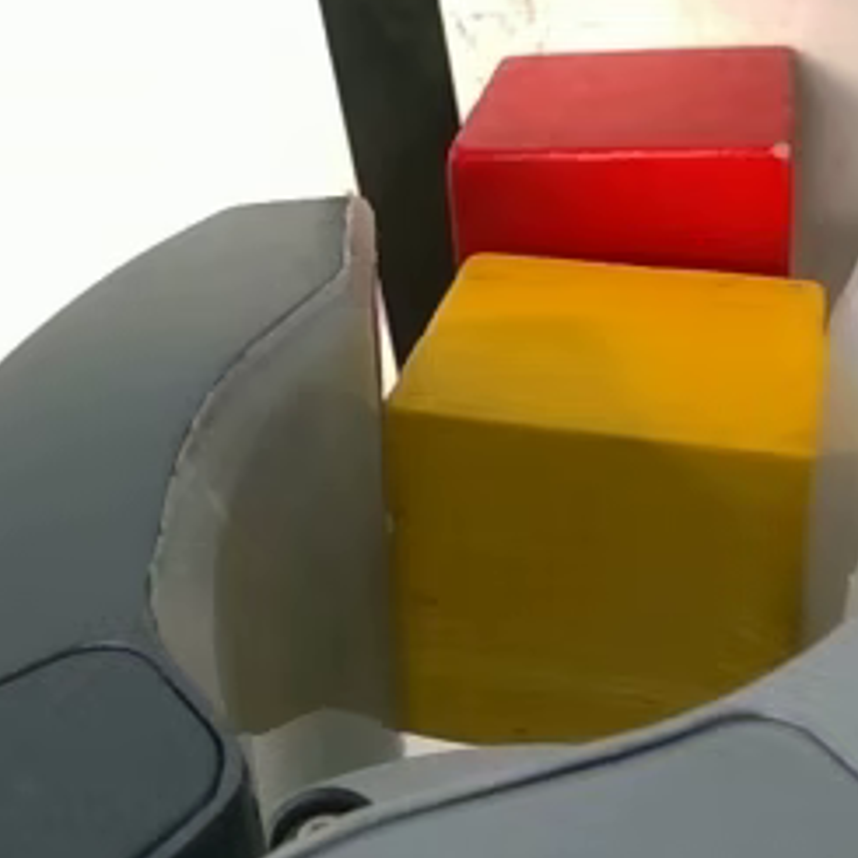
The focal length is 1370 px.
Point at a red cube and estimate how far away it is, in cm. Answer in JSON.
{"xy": [635, 159], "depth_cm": 15.9}
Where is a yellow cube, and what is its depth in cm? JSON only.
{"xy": [586, 450], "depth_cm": 12.1}
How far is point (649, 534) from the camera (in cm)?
12.1
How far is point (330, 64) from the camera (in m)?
0.21
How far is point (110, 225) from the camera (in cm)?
23.0
